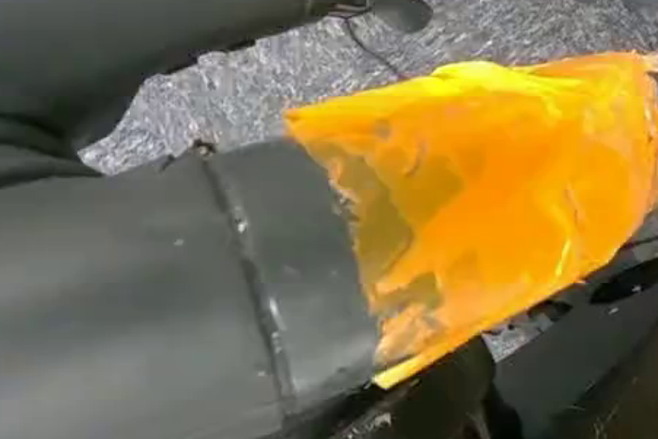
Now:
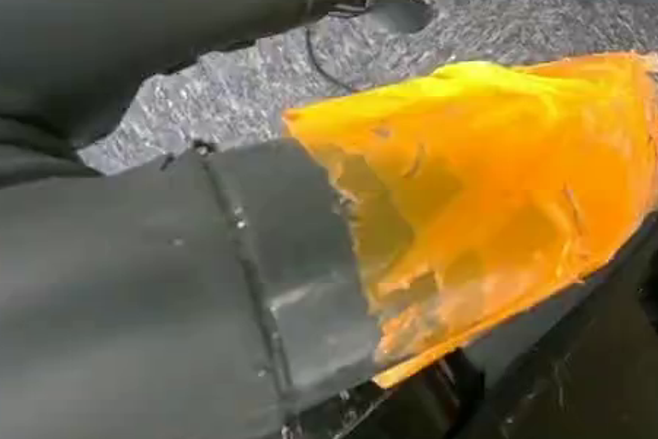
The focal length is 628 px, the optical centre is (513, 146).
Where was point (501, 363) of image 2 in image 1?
[540, 416]
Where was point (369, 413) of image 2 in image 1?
out of view
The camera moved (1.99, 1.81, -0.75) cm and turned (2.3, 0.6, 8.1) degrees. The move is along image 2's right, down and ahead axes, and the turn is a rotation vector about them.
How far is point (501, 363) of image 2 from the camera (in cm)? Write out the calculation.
In image 1: (540, 416)
Lens distortion: small
Corrected for the turn = (540, 416) rotated by (-2.3, -0.6, -8.1) degrees = (574, 440)
Shift in y = 440 - 363 = 77 px
Pixels from centre = 440 - 146 = 294 px
Depth = (focal length * move down - pixels from centre * move ahead) / shift = (628 * 1.81 - 294 * (-0.75)) / 77 = (1136.68 - (-220.5)) / 77 = 1357.18 / 77 = 17.6 cm
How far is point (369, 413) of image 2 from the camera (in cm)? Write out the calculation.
In image 1: out of view, so can't triangulate
Estimated depth: about 13.6 cm
